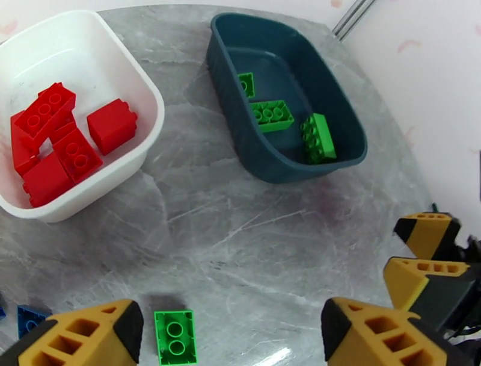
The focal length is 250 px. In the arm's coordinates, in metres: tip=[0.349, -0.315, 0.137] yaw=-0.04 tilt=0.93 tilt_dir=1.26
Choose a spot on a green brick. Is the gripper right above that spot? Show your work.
Green brick: at (175, 338)
Going straight down, the gripper lands at: (183, 299)
Gap right in the picture ~ -0.010 m
Gap up in the picture ~ -0.033 m
Picture right, in the arm's axes = (cos(yaw), sin(yaw)) = (cos(-0.04), sin(-0.04)) = (0.999, -0.040)
Picture up, in the arm's axes = (-sin(yaw), cos(yaw)) = (0.040, 0.999)
Move = gap right * picture right + gap up * picture up = -0.010 * (0.999, -0.040) + (-0.033) * (0.040, 0.999) = (-0.011, -0.033) m
New position = tip + move = (0.349, -0.315) + (-0.011, -0.033) = (0.338, -0.348) m
Distance to move = sqrt((-0.011)**2 + (-0.033)**2) = 0.035 m
Lined up (within 0.02 m)? 0.035 >= 0.02, so no
